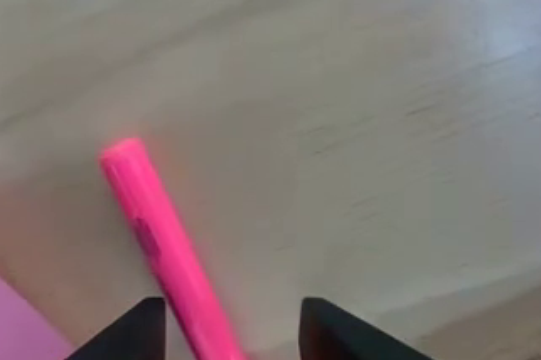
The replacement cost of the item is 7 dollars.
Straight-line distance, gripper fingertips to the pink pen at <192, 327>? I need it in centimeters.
That's about 1.4 centimeters.

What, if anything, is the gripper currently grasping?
Nothing appears to be grasped.

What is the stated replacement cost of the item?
The stated replacement cost is 7 dollars.

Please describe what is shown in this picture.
The picture shows a bright pink, pen-like stick lying on a pale, wood-like surface, with part of a pinkish-purple object at the lower left and two gripper fingers at the bottom edge.

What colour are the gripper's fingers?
The gripper's fingers are black.

